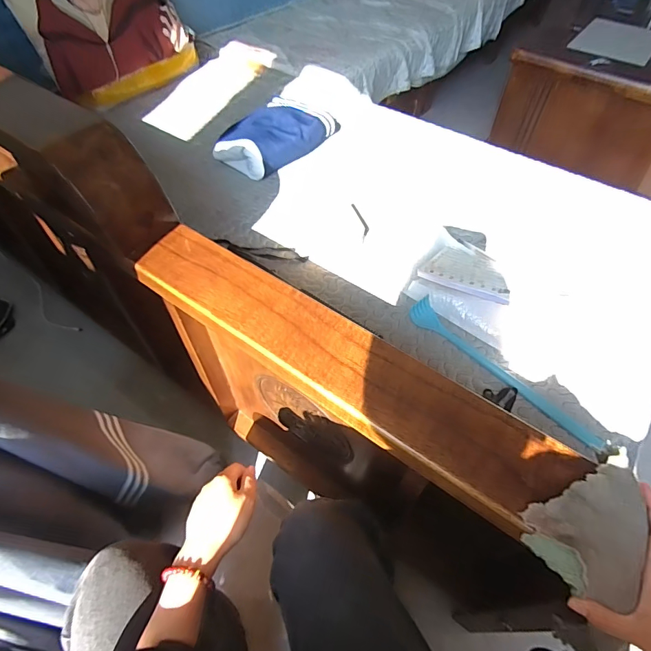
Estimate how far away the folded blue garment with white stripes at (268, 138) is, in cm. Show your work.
Edge pixels: (235, 170), (327, 112)
True size ~ 25.6 cm
Size in pixels = sqrt((327 - 235)**2 + (170 - 112)**2) = 109 px
Focal length ~ 420 px
Distance = focal length * true size / size in pixels = 420 * 25.6 / 109 = 98.6 cm
